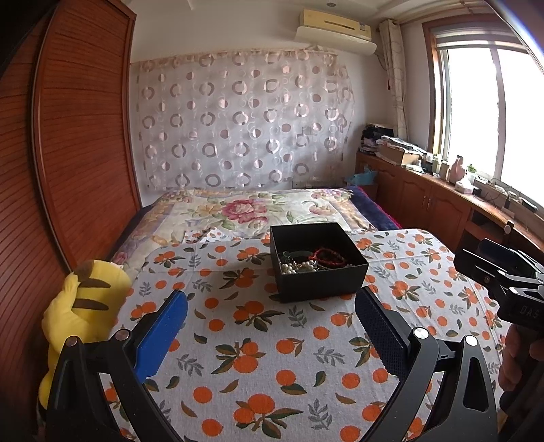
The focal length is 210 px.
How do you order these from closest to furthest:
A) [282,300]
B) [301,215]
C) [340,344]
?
[340,344] → [282,300] → [301,215]

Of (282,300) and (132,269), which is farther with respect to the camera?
(132,269)

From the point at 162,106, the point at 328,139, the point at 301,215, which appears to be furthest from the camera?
the point at 328,139

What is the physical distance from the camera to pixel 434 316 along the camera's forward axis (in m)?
0.23

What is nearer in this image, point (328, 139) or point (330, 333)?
point (330, 333)

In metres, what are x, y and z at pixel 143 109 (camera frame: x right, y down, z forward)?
(-1.300, -1.238, 1.557)

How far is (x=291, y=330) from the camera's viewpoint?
0.804 ft

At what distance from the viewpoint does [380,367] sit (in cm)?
18.4

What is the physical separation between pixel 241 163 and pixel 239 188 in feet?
0.87

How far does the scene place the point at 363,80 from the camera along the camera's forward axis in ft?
5.62

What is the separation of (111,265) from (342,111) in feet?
7.56

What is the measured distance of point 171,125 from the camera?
1.72 m

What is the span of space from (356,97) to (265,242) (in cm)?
225.1

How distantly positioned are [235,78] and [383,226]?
5.996 ft

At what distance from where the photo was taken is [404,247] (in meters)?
0.40

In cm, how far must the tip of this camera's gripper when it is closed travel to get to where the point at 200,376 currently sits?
15.9

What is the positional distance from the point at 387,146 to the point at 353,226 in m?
1.16

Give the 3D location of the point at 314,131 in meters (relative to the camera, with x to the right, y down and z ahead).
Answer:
(0.437, -1.030, 1.960)

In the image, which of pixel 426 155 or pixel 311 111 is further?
pixel 311 111

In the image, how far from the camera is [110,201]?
828mm

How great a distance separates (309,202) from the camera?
130.5cm

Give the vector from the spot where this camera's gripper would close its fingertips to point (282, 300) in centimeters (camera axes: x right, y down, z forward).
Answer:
(1.5, 6.1, 15.1)

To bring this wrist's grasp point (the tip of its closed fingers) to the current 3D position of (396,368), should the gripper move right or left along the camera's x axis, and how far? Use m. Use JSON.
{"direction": "right", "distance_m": 0.048}

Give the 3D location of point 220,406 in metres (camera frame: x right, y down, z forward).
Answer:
(-0.052, 0.179, 0.154)

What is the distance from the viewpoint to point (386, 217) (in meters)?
1.13

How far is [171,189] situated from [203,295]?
6.773 feet

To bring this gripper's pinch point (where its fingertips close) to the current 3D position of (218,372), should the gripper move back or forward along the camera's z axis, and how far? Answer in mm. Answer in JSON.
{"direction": "forward", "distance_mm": 61}
